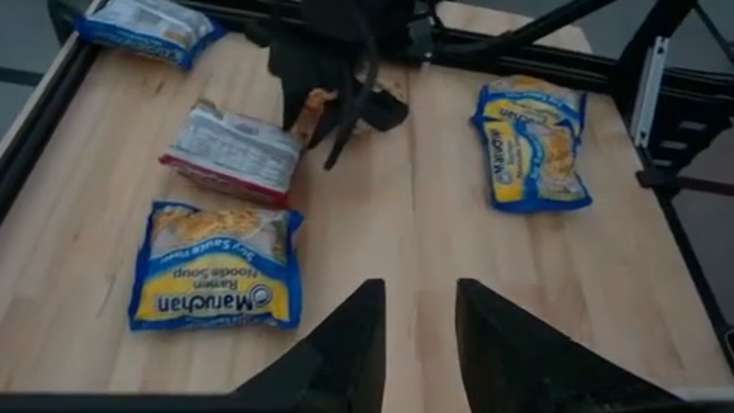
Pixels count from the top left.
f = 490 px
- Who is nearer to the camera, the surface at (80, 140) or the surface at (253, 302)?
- From the camera's viewpoint, the closer of the surface at (80, 140) and the surface at (253, 302) is the surface at (253, 302).
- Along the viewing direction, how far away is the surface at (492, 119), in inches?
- The estimated depth of the surface at (492, 119) from the camera is 25.0 inches.
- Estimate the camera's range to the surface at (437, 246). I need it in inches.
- The surface at (437, 246) is at a depth of 20.4 inches.
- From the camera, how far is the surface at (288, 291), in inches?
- In this image, the depth of the surface at (288, 291) is roughly 16.9 inches.
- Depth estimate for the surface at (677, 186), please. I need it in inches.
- The depth of the surface at (677, 186) is 25.5 inches.
